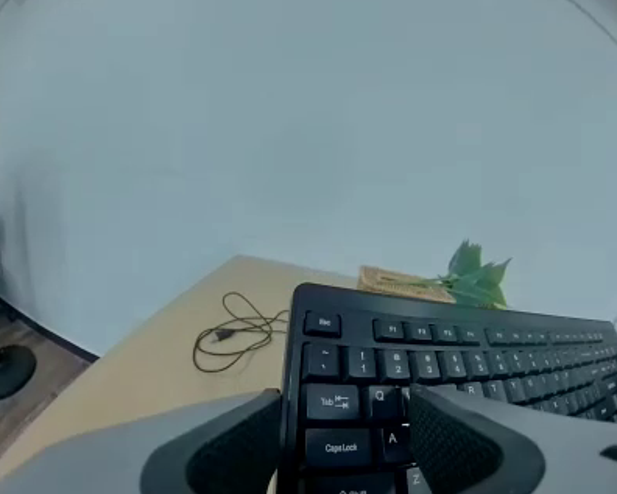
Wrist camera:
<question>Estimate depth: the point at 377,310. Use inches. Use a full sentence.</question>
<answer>The point at 377,310 lies at roughly 5.0 inches from the camera.</answer>
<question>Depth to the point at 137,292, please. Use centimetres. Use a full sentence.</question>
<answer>In this image, the depth of the point at 137,292 is roughly 77.2 centimetres.</answer>
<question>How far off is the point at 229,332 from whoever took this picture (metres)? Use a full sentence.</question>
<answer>The camera is separated from the point at 229,332 by 0.335 metres.</answer>
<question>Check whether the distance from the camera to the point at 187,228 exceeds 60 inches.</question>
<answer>No.</answer>
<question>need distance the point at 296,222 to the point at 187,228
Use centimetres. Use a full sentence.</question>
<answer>The segment joining the point at 296,222 and the point at 187,228 has a length of 34.0 centimetres.</answer>
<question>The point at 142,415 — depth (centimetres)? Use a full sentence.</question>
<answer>Measured from the camera, the point at 142,415 is 18.2 centimetres away.</answer>
